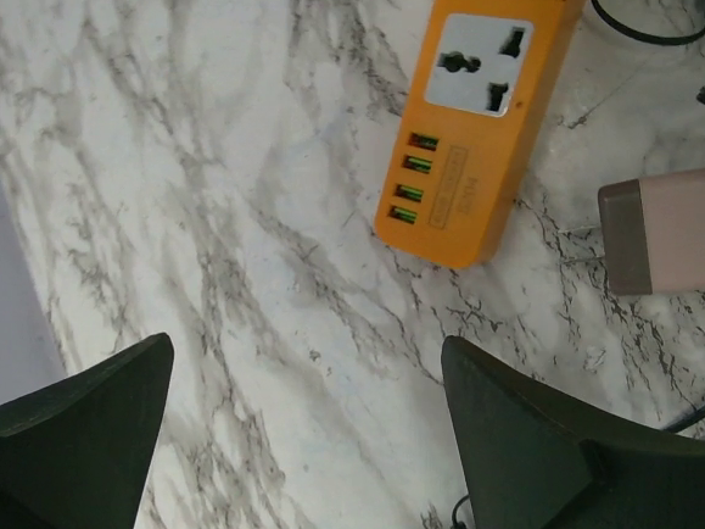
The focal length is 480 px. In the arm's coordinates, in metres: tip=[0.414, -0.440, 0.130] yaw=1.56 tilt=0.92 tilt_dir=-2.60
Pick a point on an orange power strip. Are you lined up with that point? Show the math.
Orange power strip: pixel (496, 43)
Spot straight below the gripper: (437, 302)
Gap right in the image ≈ 0.034 m
Gap up in the image ≈ 0.105 m
Image right, in the arm's axes = (cos(yaw), sin(yaw)) = (cos(1.56), sin(1.56)) = (0.011, 1.000)
Image up, in the arm's axes = (-sin(yaw), cos(yaw)) = (-1.000, 0.011)
Move = gap right · image right + gap up · image up = 0.034 · (0.011, 1.000) + 0.105 · (-1.000, 0.011) = (-0.105, 0.035) m
New position = tip + move = (0.414, -0.440) + (-0.105, 0.035) = (0.309, -0.405) m
Distance to move = √((-0.105)² + 0.035²) = 0.111 m
Lined up (within 0.02 m)? 0.111 ≥ 0.02, so no
